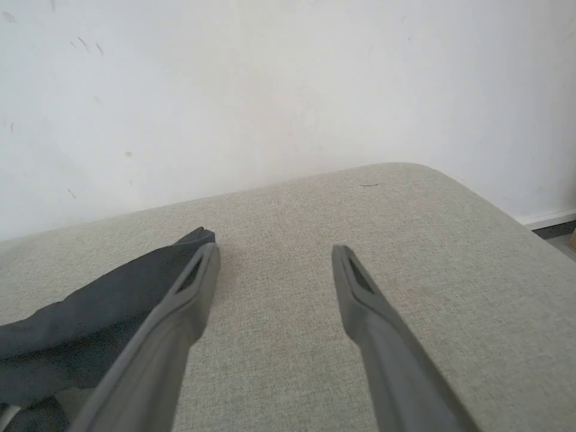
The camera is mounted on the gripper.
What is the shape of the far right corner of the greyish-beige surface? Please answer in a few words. Smoothly rounded
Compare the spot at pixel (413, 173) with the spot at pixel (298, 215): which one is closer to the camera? The spot at pixel (298, 215).
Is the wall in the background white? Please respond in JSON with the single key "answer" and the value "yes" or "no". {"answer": "yes"}
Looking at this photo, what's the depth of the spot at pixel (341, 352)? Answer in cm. Around 18.2 cm.
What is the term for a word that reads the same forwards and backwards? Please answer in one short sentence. Such a word is called a palindrome.
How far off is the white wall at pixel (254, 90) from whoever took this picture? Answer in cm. Around 44.0 cm.
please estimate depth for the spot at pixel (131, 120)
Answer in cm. Around 43.9 cm.
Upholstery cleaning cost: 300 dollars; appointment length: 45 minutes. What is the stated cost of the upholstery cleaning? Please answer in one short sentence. The stated cost of the upholstery cleaning is 300 dollars.
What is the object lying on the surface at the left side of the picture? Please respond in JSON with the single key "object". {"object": "dark grey cloth"}
